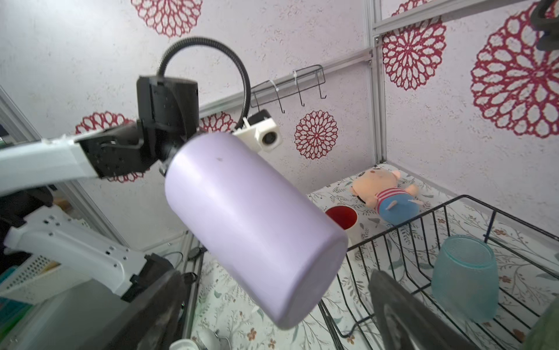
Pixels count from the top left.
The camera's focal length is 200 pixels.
Looking at the image, the light-blue cup is positioned relative to the plush toy in this vertical direction: down.
from the camera's view, the lilac tumbler is, relative to the light-blue cup, on the left.
Gripper direction (vertical, image) to get closer to the lilac tumbler: up.
If the lilac tumbler were picked up and set down at the plush toy, it would have traveled across the image to the right.
Pushing the lilac tumbler to the light-blue cup moves it, in depth from the camera, farther
Against the lilac tumbler, in depth from the camera, the plush toy is farther.
